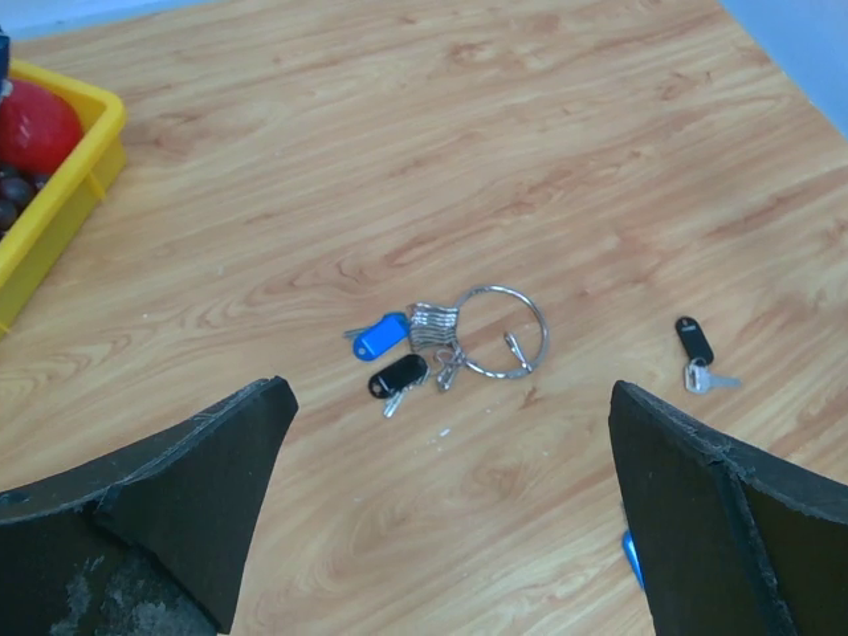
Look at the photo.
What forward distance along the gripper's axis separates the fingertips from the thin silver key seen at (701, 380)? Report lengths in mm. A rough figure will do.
188 millimeters along the approach axis.
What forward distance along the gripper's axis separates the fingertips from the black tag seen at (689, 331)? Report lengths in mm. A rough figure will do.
230 millimeters along the approach axis.
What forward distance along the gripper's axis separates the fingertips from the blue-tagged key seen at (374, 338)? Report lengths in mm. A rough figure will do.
194 millimeters along the approach axis.
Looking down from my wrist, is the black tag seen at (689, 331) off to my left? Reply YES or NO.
NO
